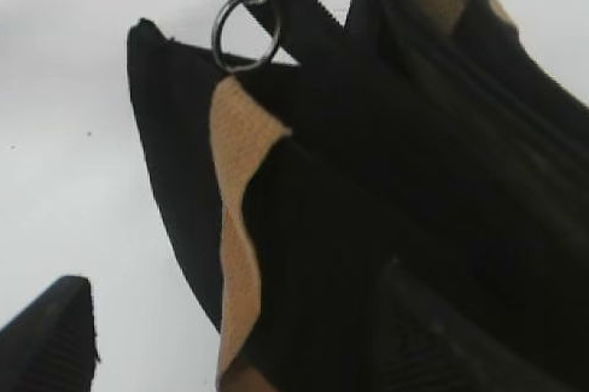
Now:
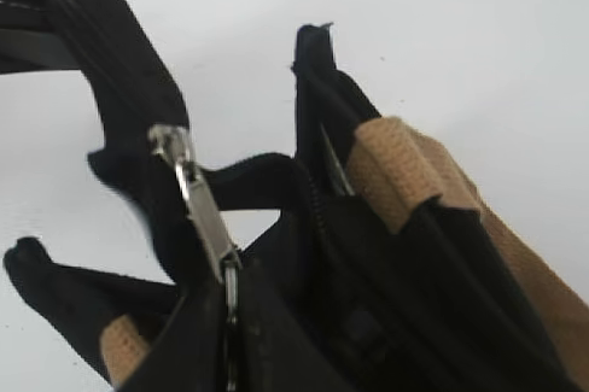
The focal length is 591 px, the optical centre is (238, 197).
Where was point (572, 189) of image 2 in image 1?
out of view
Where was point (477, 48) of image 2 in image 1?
out of view
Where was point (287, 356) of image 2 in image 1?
on the gripper
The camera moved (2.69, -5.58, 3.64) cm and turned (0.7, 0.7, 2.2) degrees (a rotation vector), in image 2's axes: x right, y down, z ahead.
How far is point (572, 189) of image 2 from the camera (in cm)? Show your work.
Match in image 1: out of view, so can't triangulate
Depth by eye ≈ 32.5 cm
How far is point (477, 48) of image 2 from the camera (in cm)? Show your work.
Match in image 1: out of view, so can't triangulate
Depth by eye ≈ 37.8 cm
